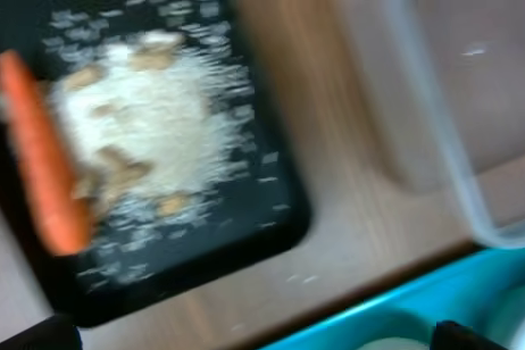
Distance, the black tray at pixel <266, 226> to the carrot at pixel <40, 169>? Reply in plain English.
The distance is about 6.1 inches.
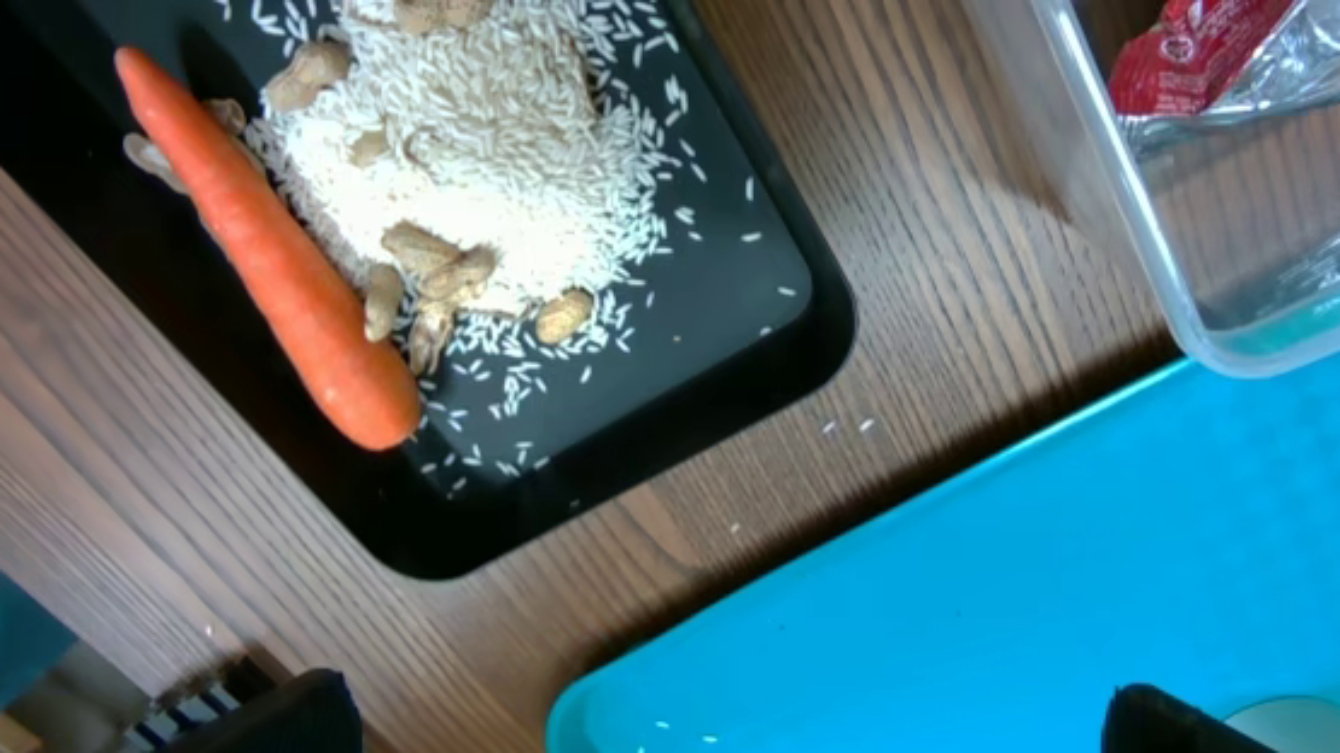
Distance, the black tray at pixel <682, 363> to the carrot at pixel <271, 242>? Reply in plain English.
The distance is about 5.4 inches.
